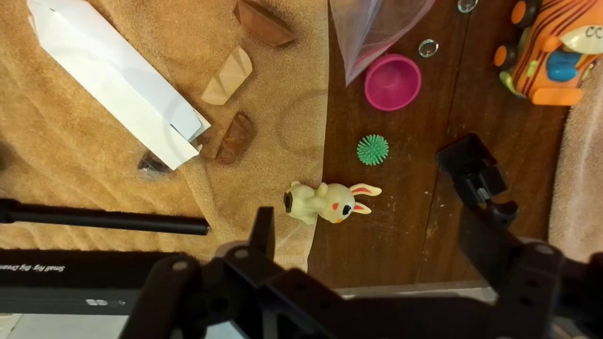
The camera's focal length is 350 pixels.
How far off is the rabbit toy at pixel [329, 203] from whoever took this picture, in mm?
About 460 mm.
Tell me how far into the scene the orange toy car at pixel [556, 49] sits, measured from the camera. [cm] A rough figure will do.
Its depth is about 33 cm.
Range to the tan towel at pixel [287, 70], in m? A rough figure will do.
Roughly 0.38 m.
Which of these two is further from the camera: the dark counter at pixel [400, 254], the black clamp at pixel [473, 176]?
The dark counter is farther.
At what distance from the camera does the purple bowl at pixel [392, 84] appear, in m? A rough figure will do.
Roughly 0.39 m.
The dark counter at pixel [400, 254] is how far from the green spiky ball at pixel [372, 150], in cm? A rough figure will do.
Around 26 cm.
